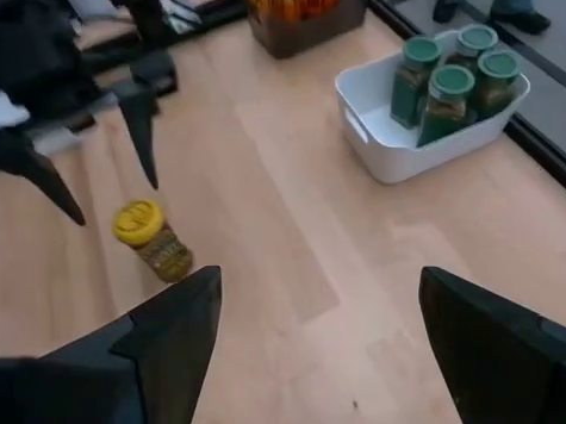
[request] How far is point 456,392 from me, looking through this camera in m? Round it.
[reply] 0.09
[request] Of point 478,94 and point 496,384, which sits deeper in the scene?
[reply] point 478,94
[request] Point 269,265 is less than 1 m from camera, true?
[reply] Yes
